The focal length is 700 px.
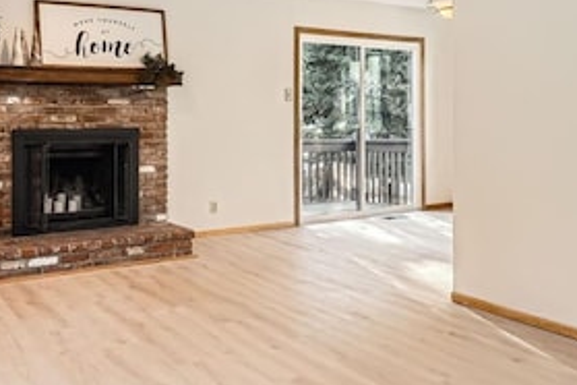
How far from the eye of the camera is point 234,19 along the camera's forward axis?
6.51 metres

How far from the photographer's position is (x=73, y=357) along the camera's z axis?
3.43 m

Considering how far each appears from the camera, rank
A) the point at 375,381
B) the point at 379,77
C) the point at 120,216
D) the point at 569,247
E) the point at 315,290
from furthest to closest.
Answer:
1. the point at 379,77
2. the point at 120,216
3. the point at 315,290
4. the point at 569,247
5. the point at 375,381

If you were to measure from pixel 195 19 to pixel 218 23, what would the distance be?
25 centimetres

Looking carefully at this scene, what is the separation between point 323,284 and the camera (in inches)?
190

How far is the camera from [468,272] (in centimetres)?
431

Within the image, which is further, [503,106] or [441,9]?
[441,9]

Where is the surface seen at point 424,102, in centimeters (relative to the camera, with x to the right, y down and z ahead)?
(158, -106, 804)

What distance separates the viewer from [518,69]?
12.8 feet

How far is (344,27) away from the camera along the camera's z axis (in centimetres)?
730

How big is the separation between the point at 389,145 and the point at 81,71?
3.88 metres

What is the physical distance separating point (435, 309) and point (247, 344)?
1239 mm

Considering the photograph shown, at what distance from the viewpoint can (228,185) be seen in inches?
262

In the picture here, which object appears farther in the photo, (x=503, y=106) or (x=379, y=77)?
(x=379, y=77)

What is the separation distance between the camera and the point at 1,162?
5215 mm

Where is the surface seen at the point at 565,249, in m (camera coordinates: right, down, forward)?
(1.46, 0.28, 3.77)

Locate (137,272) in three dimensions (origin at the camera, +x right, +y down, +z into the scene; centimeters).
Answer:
(-110, 56, 515)

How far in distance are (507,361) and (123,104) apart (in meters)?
3.70

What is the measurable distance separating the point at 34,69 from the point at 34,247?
1.30 meters

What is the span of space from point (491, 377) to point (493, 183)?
1.27 meters

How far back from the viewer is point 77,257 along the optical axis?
203 inches

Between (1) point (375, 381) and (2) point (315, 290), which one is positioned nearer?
(1) point (375, 381)

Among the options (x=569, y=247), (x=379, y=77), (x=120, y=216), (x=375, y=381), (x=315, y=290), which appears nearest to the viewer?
(x=375, y=381)
